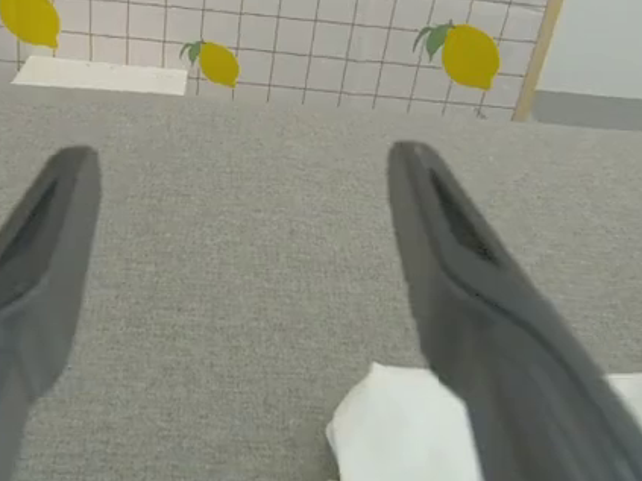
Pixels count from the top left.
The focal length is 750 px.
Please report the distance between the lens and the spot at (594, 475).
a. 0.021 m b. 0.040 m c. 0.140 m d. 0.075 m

d

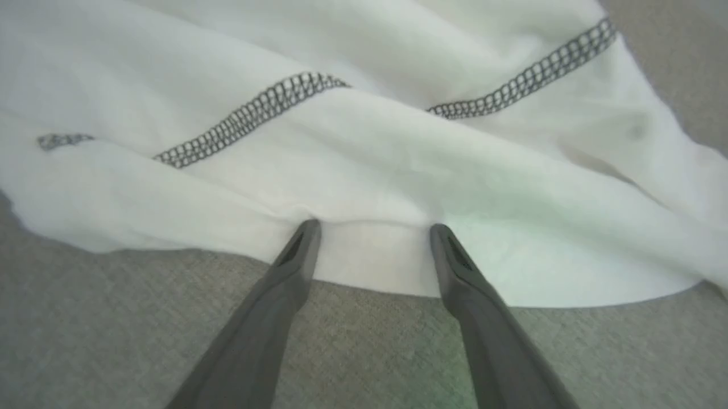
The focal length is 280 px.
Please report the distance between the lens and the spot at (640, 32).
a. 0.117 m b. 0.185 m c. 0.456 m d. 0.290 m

a

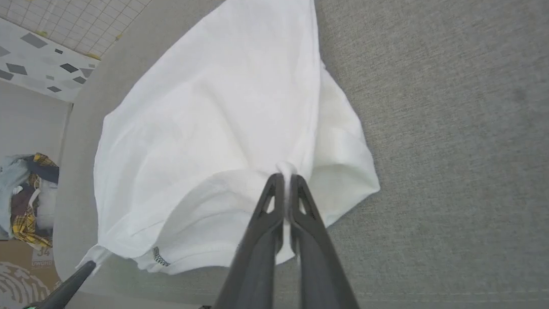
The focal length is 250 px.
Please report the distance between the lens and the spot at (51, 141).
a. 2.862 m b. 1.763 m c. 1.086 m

b

